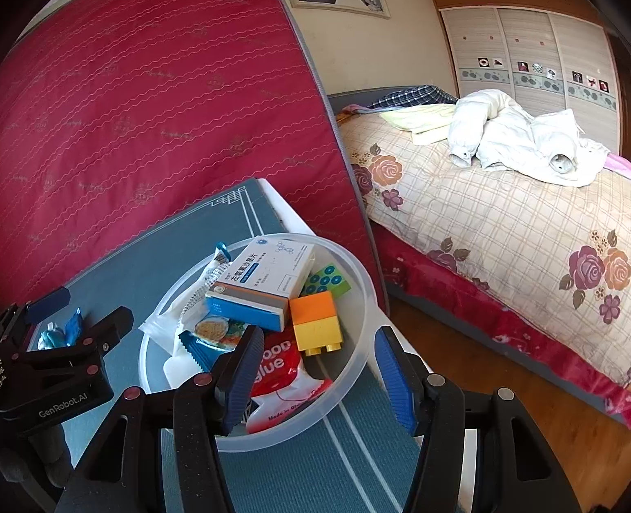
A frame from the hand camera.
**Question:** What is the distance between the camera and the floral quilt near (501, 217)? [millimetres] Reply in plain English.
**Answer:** Its depth is about 596 mm.

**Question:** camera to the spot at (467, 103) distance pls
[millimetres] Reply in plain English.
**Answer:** 656 mm or so.

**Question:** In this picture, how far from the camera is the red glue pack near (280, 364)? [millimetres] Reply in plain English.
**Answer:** Close to 166 mm.

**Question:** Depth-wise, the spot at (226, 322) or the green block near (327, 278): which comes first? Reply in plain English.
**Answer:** The spot at (226, 322).

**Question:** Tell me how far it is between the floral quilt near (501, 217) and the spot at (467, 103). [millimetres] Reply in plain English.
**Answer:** About 437 mm, straight-line.

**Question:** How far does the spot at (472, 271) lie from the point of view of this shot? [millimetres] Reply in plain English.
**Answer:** 675 mm, roughly.

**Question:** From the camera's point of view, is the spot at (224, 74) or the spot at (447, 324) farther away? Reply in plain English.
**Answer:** The spot at (447, 324), by depth.

